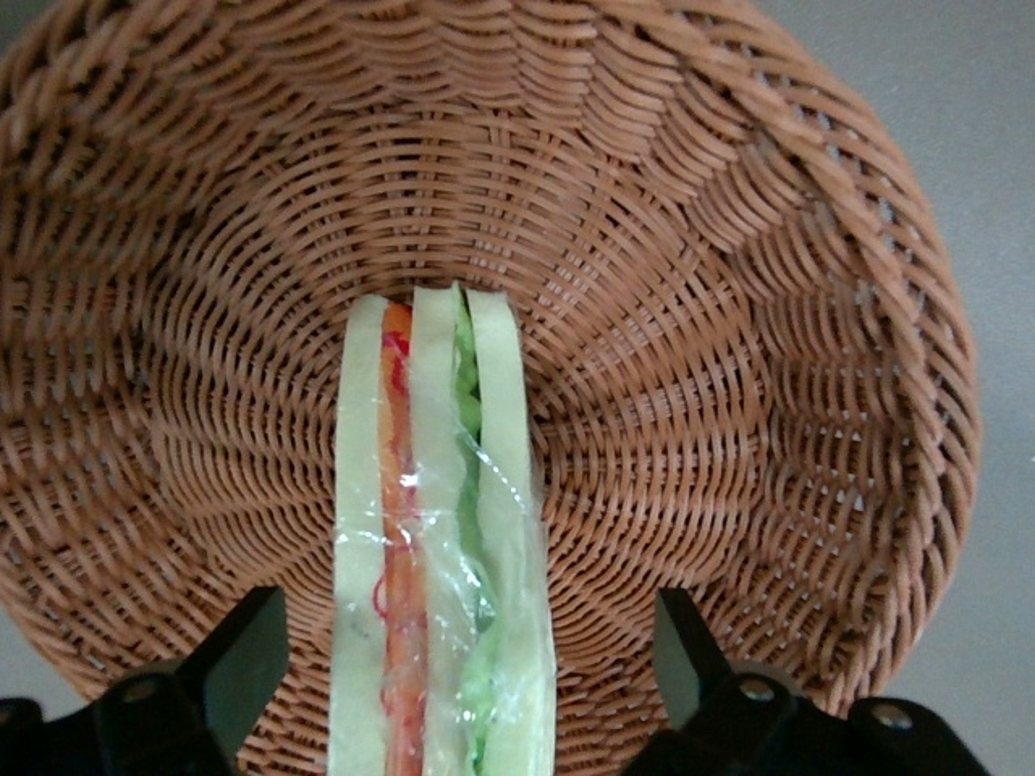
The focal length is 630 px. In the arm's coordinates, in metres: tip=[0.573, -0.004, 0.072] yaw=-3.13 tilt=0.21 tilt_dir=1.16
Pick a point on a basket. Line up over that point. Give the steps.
Basket: at (702, 227)
Where the gripper would land: (475, 597)
Error right in the picture ≈ 0.060 m
Error up in the picture ≈ 0.088 m
Picture right, in the arm's axes = (cos(yaw), sin(yaw)) = (cos(-3.13), sin(-3.13)) = (-1.000, -0.012)
Picture up, in the arm's axes = (-sin(yaw), cos(yaw)) = (0.012, -1.000)
Move = error right × picture right + error up × picture up = 0.060 × (-1.000, -0.012) + 0.088 × (0.012, -1.000) = (-0.059, -0.089) m
New position = tip + move = (0.573, -0.004) + (-0.059, -0.089) = (0.514, -0.093) m
Length of the move = √((-0.059)² + (-0.089)²) = 0.107 m
Lined up to begin with (within 0.02 m)? 0.107 ≥ 0.02, so no
